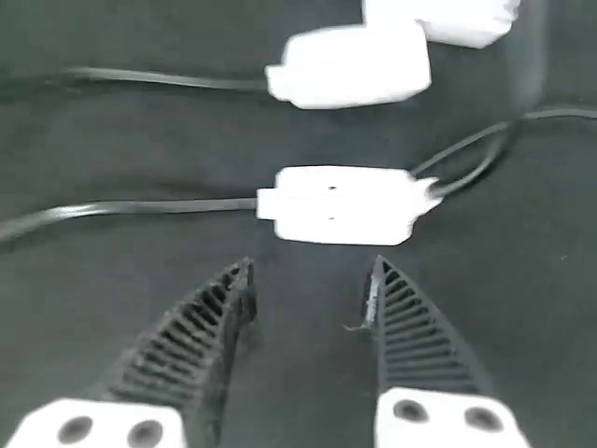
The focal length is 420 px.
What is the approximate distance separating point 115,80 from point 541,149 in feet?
0.636

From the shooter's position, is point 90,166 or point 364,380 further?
point 364,380

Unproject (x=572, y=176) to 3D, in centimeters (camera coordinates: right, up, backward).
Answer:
(13.4, 2.0, -20.3)

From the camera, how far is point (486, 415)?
7.5cm

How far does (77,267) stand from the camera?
179 mm

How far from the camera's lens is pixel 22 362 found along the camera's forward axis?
7.01 inches

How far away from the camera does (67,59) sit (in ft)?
0.561

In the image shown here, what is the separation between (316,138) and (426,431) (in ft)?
0.450

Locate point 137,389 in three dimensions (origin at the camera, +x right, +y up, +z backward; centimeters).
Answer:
(-3.0, -3.3, -8.3)

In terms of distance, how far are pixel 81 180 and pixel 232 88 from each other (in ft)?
0.239

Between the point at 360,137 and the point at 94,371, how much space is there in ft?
0.505

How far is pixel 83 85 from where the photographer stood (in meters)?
0.176

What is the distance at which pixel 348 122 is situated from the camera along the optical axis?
19.0 centimetres

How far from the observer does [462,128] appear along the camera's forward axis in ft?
0.647

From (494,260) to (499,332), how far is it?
3.5 cm

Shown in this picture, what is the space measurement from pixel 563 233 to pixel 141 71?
0.678 feet

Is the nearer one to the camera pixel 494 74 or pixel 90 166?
pixel 90 166

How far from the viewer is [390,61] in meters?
0.162

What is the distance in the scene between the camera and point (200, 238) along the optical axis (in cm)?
18.4

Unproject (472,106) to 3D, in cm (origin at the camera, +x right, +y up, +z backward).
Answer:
(8.3, 5.1, -19.7)
